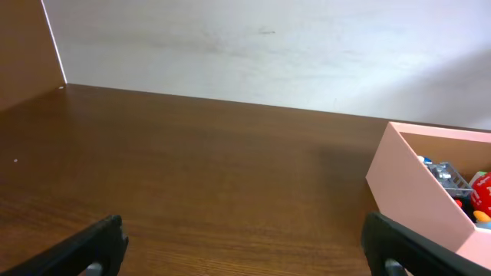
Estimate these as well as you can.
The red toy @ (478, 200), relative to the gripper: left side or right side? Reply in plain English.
The red toy @ (478, 200)? right.
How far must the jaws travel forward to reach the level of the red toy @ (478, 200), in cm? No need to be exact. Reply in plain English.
Estimated 16cm.
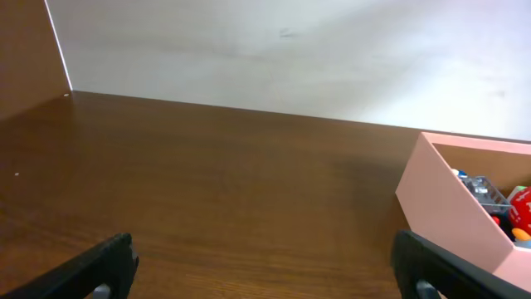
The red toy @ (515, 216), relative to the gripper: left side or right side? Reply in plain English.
The red toy @ (515, 216)? right.
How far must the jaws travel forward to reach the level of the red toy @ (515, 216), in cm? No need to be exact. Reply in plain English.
Estimated 16cm.
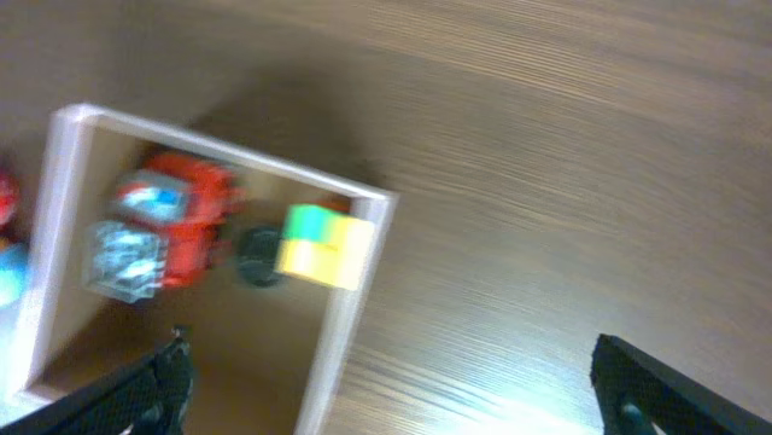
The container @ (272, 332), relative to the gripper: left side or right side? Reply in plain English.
The container @ (272, 332)? left.
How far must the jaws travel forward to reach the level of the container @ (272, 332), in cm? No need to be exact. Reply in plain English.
Estimated 19cm.
